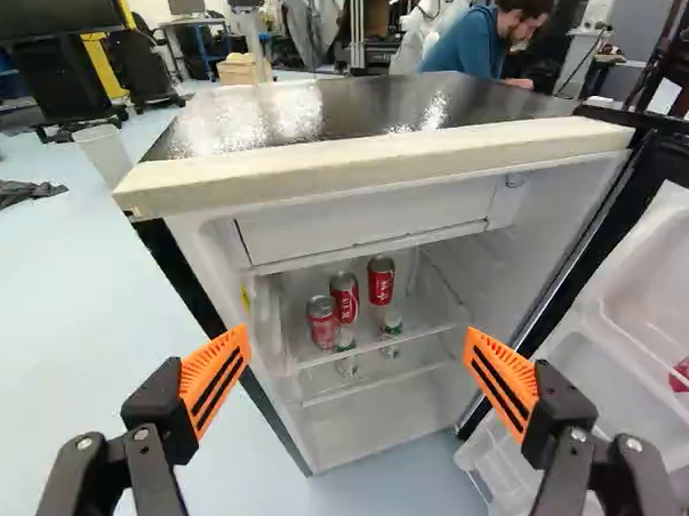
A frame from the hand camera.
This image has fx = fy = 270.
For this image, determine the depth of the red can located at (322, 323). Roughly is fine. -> Approximately 48 centimetres
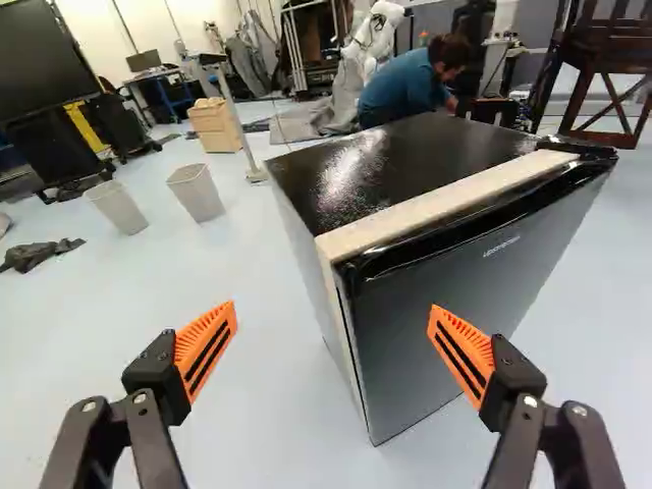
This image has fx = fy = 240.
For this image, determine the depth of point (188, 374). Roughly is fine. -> Approximately 12 centimetres
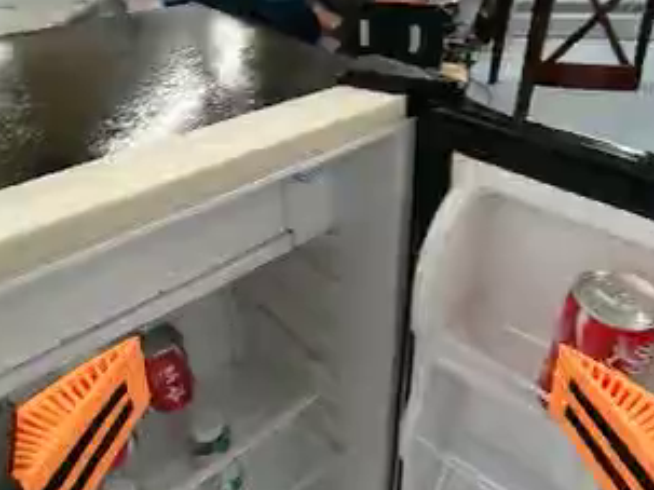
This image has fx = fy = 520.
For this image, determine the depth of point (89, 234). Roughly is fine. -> Approximately 27 centimetres
